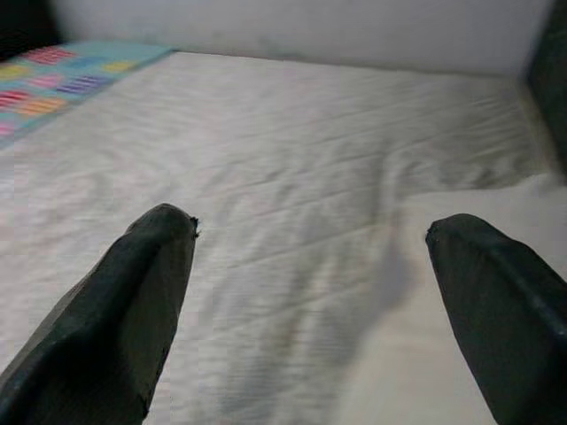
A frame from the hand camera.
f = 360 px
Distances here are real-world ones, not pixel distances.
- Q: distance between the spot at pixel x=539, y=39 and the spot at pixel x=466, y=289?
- 46.5 inches
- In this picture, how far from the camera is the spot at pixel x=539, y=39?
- 37.9 inches
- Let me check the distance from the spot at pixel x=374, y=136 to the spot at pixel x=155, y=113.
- 23.2 inches
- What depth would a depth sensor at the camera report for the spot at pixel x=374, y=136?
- 33.6 inches
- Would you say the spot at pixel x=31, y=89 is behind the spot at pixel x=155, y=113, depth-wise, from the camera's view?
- yep
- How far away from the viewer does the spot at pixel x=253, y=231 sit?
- 24.4 inches
